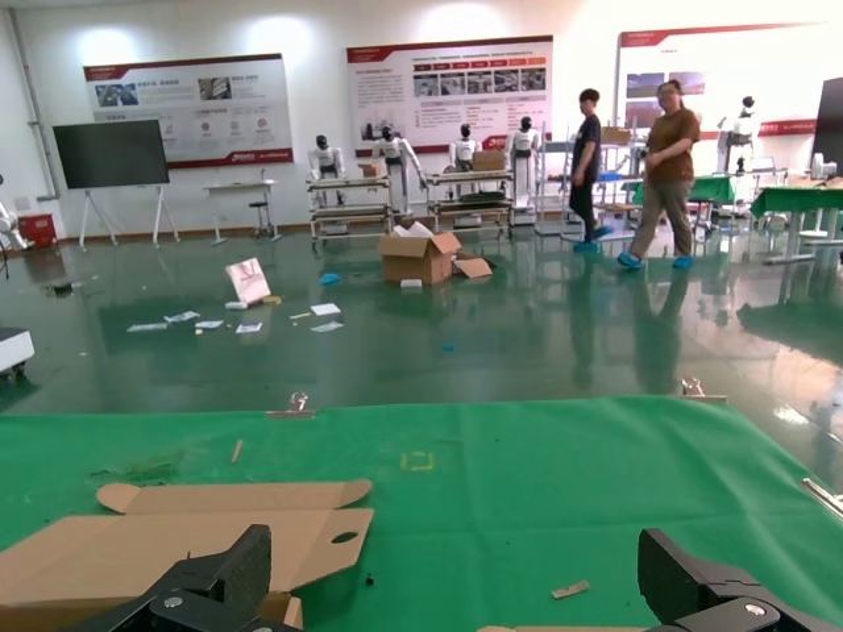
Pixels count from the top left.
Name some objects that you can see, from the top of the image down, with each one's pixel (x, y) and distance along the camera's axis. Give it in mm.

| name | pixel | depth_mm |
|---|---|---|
| wall poster board | [784, 67] | 6155 |
| wall poster board | [426, 91] | 6585 |
| wall poster board | [224, 111] | 6495 |
| white humanoid robot | [736, 137] | 6315 |
| white humanoid robot | [522, 146] | 6758 |
| white humanoid robot | [397, 152] | 6809 |
| black display screen | [111, 154] | 6232 |
| flat brown cardboard box | [485, 159] | 6677 |
| white humanoid robot | [326, 161] | 6824 |
| flat brown cardboard box | [369, 170] | 6564 |
| flat brown cardboard box | [428, 260] | 4302 |
| white paper sheet | [320, 310] | 4158 |
| open brown cardboard box | [71, 570] | 429 |

